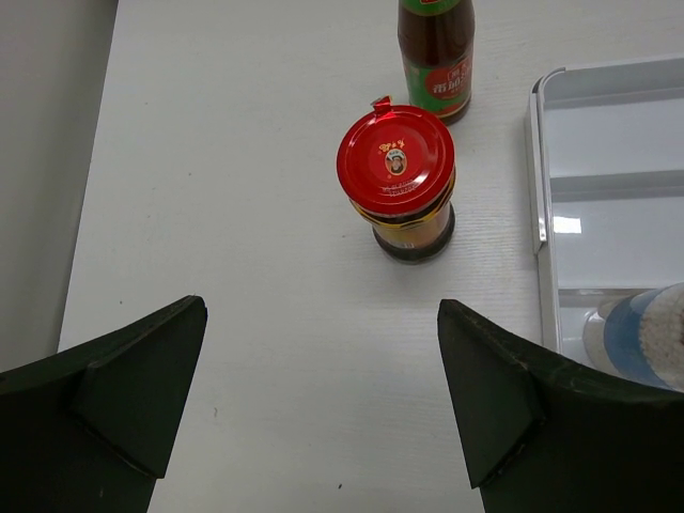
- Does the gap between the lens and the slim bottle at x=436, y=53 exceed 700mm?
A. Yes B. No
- B. No
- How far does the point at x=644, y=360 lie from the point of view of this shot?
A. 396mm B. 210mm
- B. 210mm
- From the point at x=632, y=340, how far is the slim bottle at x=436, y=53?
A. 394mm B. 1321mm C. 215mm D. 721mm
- C. 215mm
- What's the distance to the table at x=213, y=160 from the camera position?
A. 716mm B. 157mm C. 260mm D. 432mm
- D. 432mm
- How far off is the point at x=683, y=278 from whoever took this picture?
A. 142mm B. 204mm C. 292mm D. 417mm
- C. 292mm
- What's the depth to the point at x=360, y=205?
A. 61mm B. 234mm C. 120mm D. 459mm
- B. 234mm
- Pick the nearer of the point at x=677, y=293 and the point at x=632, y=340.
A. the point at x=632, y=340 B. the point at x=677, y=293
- B. the point at x=677, y=293
